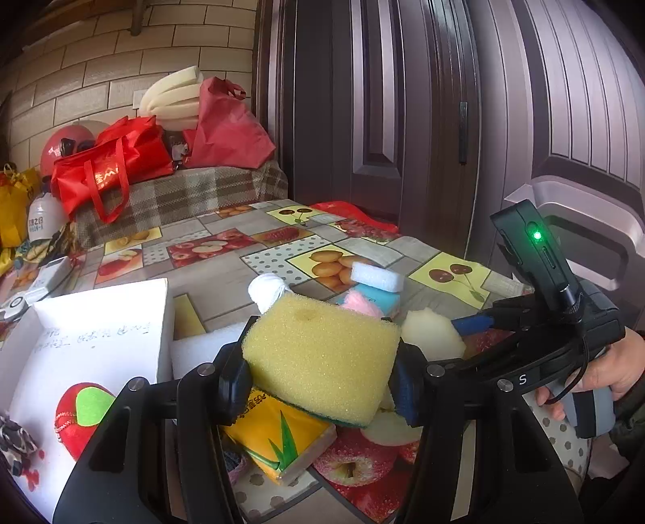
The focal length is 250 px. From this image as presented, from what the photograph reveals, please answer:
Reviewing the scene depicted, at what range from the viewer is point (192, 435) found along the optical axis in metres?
0.046

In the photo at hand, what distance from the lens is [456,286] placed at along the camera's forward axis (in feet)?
1.021

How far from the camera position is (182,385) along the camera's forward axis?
0.064 metres

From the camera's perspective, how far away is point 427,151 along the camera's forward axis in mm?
606

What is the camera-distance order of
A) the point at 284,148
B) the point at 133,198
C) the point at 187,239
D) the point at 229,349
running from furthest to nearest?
the point at 284,148 > the point at 133,198 > the point at 187,239 > the point at 229,349

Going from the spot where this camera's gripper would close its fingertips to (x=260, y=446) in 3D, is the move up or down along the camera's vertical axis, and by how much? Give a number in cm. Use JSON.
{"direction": "down", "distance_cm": 6.9}

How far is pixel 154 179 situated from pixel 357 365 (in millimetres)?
778

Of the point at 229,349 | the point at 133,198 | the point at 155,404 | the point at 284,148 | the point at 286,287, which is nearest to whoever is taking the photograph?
the point at 155,404

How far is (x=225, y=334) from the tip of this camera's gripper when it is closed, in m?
0.114

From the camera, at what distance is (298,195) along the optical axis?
886 mm

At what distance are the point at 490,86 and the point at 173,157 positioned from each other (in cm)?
102.3

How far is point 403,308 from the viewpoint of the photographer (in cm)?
27.6

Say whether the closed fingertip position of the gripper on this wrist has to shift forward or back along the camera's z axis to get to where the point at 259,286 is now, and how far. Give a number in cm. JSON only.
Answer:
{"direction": "forward", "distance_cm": 14.0}

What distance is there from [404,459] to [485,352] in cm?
8.9

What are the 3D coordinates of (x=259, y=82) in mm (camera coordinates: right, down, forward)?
(-241, -739, 797)

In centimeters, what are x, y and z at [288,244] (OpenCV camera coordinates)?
(-5.5, -3.4, 44.2)

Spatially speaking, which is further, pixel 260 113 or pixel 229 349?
pixel 260 113

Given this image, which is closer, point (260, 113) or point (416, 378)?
point (416, 378)

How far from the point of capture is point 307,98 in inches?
29.78

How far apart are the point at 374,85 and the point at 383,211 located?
0.450m

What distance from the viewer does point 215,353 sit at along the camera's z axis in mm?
184

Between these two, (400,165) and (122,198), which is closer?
(122,198)

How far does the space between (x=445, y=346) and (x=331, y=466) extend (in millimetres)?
129

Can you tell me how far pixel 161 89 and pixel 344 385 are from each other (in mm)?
908

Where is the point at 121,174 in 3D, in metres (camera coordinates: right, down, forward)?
(-0.530, -0.240, 0.478)

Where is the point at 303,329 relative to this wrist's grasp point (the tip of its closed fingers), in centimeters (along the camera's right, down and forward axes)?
(-0.6, -0.9, -3.6)

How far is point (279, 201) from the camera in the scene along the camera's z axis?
0.710 meters
